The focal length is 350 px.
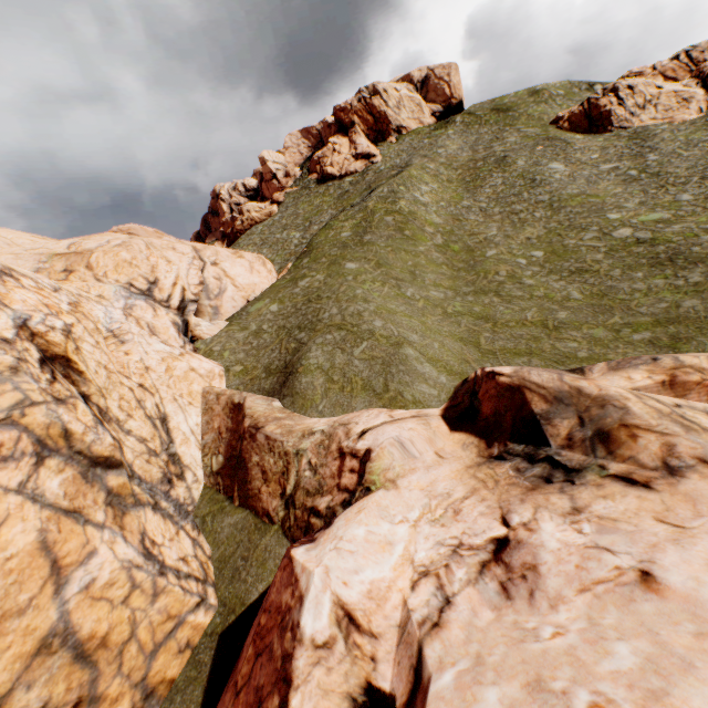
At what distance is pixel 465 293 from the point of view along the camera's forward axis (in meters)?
25.2

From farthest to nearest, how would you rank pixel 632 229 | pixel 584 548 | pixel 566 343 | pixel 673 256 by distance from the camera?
pixel 632 229, pixel 673 256, pixel 566 343, pixel 584 548

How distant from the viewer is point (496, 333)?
20797 millimetres

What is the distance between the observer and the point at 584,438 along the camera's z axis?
419 inches

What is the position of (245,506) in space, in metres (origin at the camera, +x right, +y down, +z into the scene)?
(-4.52, 6.31, 14.68)

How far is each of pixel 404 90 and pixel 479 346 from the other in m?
71.4

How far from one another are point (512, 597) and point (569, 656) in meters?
2.02

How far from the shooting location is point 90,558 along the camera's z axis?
9.21 m

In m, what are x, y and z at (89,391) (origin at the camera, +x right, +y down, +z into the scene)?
(-9.27, 1.30, 12.38)

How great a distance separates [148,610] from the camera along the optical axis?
1023 centimetres

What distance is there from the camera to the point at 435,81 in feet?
228

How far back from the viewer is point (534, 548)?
8062mm

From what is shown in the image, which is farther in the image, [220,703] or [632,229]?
[632,229]

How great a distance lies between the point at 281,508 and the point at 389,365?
834 centimetres

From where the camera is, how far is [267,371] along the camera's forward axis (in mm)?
21125

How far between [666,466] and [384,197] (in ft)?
118

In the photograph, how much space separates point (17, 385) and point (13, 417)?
3.18 ft

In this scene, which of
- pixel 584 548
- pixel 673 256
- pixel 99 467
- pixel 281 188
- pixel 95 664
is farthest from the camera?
pixel 281 188

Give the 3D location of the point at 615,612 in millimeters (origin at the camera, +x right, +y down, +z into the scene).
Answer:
(4590, 4532, 6211)

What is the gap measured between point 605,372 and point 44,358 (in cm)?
1912

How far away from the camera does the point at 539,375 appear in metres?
13.0
